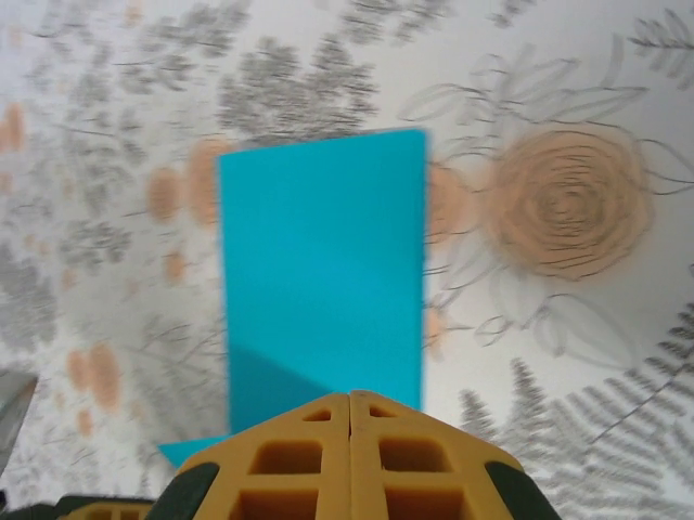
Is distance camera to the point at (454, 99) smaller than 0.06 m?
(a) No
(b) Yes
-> (a)
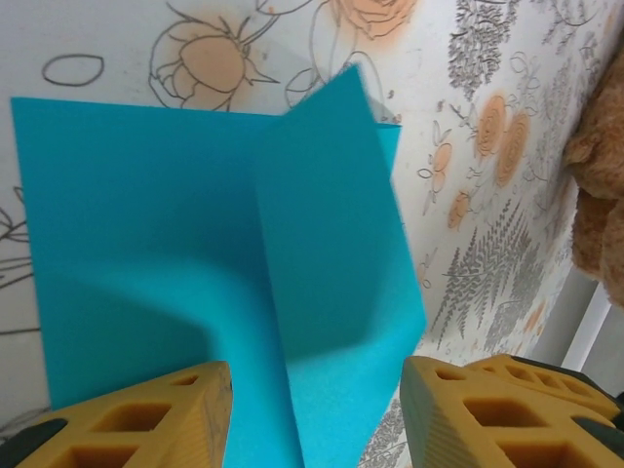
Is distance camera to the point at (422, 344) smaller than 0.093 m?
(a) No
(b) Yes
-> (a)
